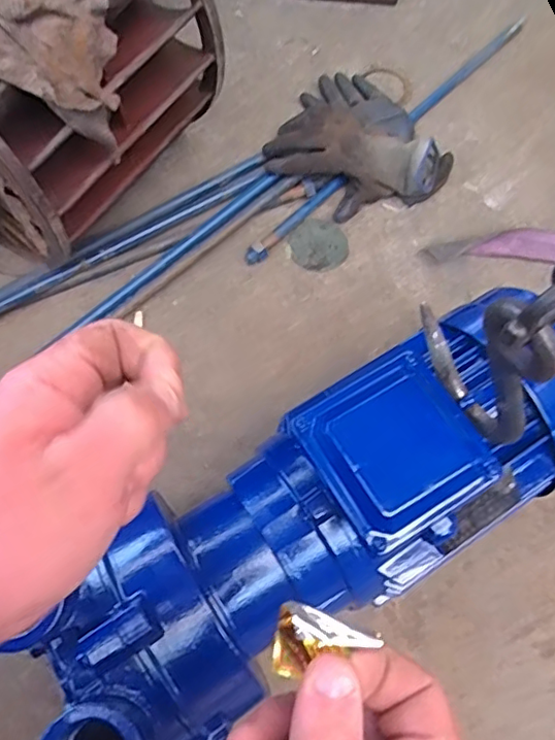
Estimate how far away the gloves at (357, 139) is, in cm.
78.1
